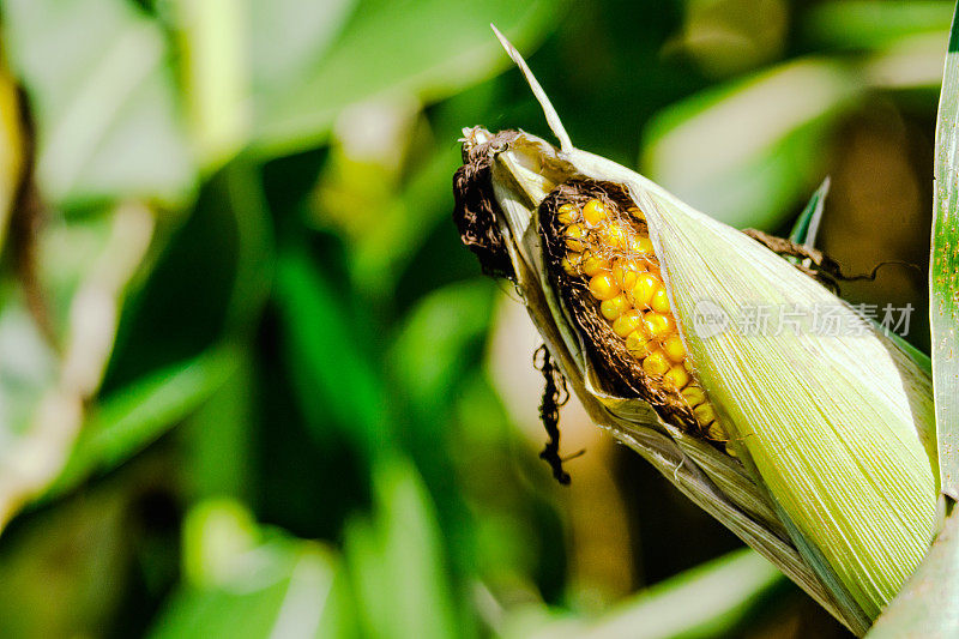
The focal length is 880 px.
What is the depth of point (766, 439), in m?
0.282
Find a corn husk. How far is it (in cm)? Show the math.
Location: (761, 387)
Edge pixels: (478, 128), (920, 560)
Size in pixels = √((920 − 478)² + (560 − 128)²) = 618 px
True size ≈ 20.0 cm
Distance = focal length × true size / size in pixels = 880 × 20.0 / 618 = 28.5 cm
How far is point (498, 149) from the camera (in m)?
0.294
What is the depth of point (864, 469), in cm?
28.0
